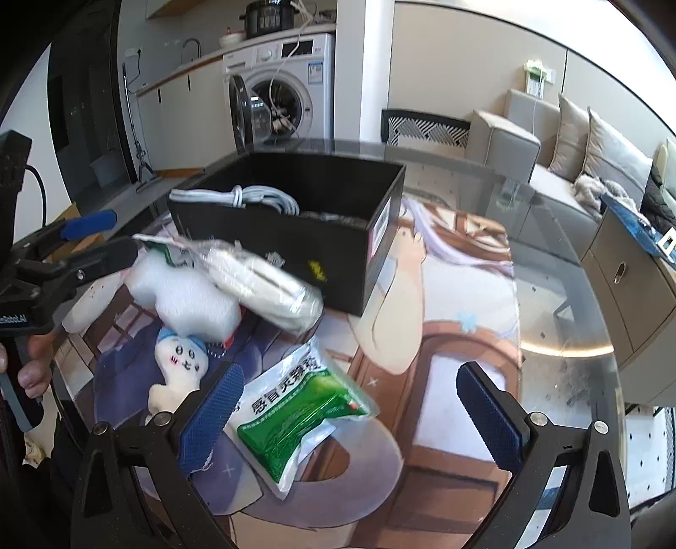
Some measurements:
[request] How far is pixel <509, 439> from pixel <358, 136>, in centimeters?
[reply] 122.3 cm.
[request] Who's closer to the camera, pixel <152, 148> or pixel <358, 136>?
[reply] Pixel <358, 136>.
[request] Let me know the depth of pixel <509, 439>. (in centimeters)
[reply] 5.9 cm.
